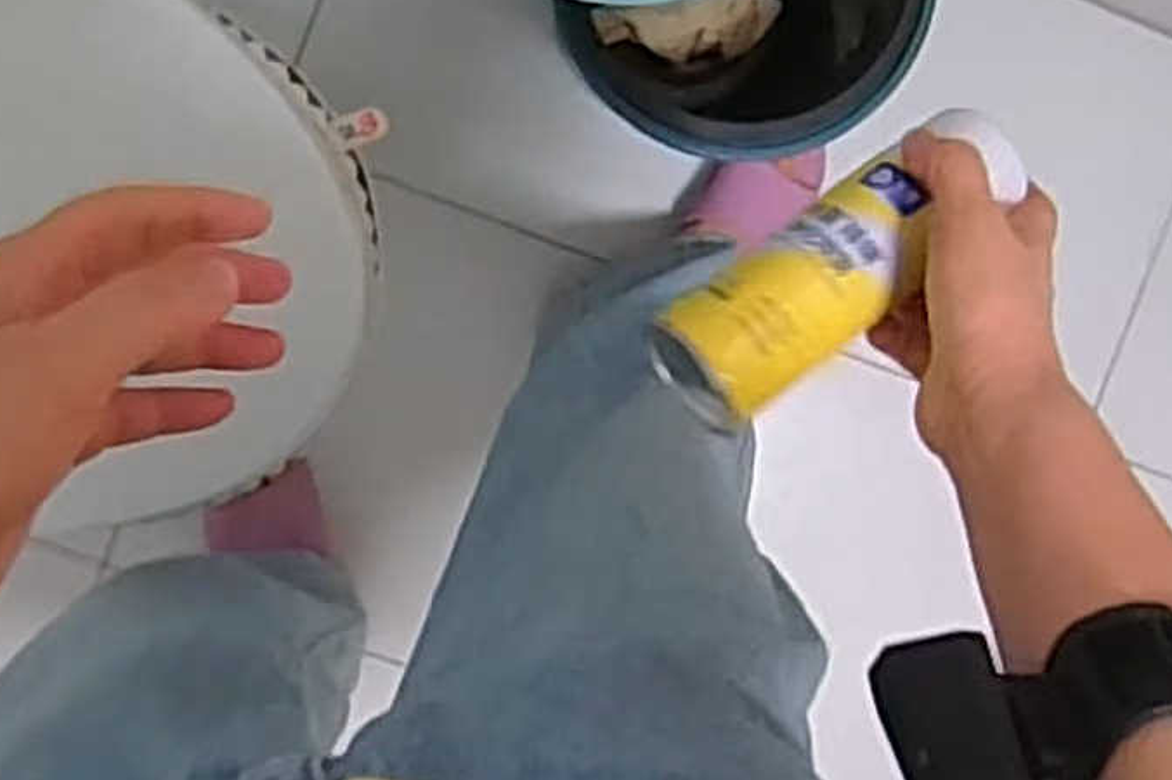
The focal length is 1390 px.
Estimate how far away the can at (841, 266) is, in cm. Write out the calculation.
Endpoints: (673, 382), (1007, 138)
Real span ≈ 16.2 cm
Span in pixels = √((1007 − 673)² + (382 − 138)²) = 414 px
Distance from the camera = focal length × real span / span in pixels = 1390 × 16.2 / 414 = 54.4 cm
